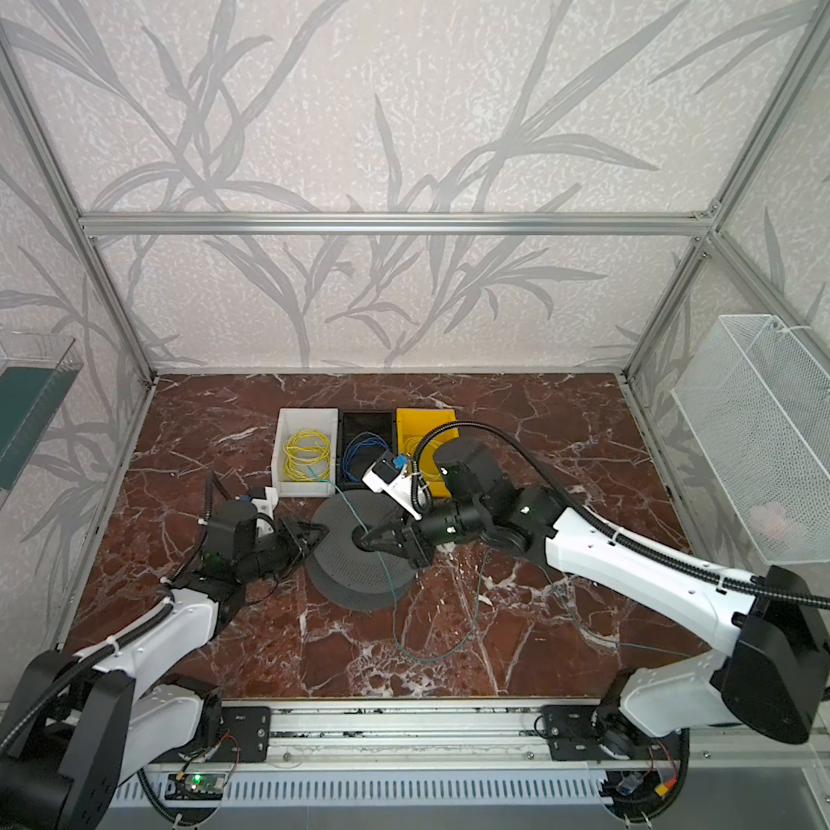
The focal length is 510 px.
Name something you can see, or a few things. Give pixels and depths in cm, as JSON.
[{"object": "aluminium base rail", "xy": [305, 736], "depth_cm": 76.4}]
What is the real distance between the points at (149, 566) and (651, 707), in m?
0.806
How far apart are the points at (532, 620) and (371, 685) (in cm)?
29.3
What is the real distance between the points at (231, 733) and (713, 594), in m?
0.663
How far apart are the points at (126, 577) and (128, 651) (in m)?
0.475
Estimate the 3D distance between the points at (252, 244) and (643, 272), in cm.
81.8
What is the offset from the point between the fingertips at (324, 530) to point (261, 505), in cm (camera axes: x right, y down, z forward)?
-9.8, -4.9, -4.1
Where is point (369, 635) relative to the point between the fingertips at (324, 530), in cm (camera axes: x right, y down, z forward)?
7.5, 17.1, -1.5
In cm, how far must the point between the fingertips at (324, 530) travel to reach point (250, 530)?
19.2
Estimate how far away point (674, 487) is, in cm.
108.2
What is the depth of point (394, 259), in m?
1.058
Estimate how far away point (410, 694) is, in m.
0.792
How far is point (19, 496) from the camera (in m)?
0.840
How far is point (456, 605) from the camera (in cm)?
88.2
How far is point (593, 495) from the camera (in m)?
1.025
